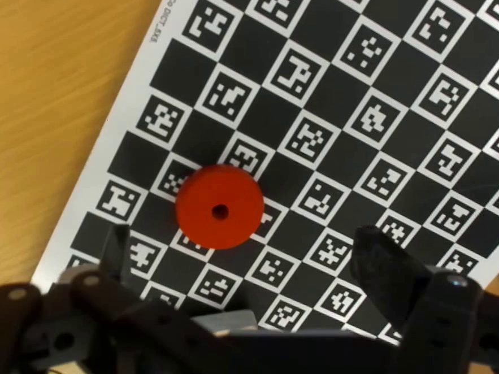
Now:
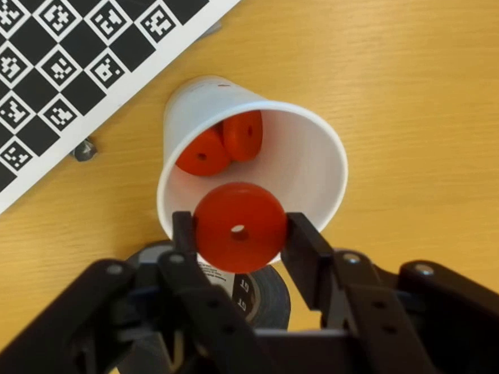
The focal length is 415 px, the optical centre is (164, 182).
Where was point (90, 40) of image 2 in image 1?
[432, 244]
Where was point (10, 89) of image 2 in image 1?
[344, 323]
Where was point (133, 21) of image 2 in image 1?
[484, 206]
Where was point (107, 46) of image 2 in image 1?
[454, 242]
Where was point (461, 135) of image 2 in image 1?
out of view
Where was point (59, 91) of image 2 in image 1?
hidden
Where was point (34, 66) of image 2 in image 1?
hidden
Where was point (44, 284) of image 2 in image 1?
out of view
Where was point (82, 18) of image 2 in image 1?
[421, 225]
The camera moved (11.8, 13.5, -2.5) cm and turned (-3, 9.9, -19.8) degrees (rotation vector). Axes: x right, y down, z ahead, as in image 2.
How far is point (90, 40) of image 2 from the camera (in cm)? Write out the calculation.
Same point in image 1: (432, 244)
Lens distortion: small
Without the rotation = (432, 244) rotated by (3, -9.9, 19.8) degrees = (310, 285)
Disparity in y = 285 - 40 = 245 px
Pixels from centre = 285 - 182 = 103 px
Depth = (focal length × move down - pixels from centre × move ahead) / disparity = (415 × 13.5 - 103 × (-2.5)) / 245 = (5602.5 - (-257.5)) / 245 = 5860 / 245 = 23.9 cm
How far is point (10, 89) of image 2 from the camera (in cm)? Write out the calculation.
Same point in image 1: (344, 323)
Lens distortion: small
Without the rotation = (344, 323) rotated by (3, -9.9, 19.8) degrees = (213, 331)
Disparity in y = 331 - 89 = 242 px
Pixels from centre = 331 - 182 = 149 px
Depth = (focal length × move down - pixels from centre × move ahead) / disparity = (415 × 13.5 - 149 × (-2.5)) / 242 = (5602.5 - (-372.5)) / 242 = 5975 / 242 = 24.7 cm
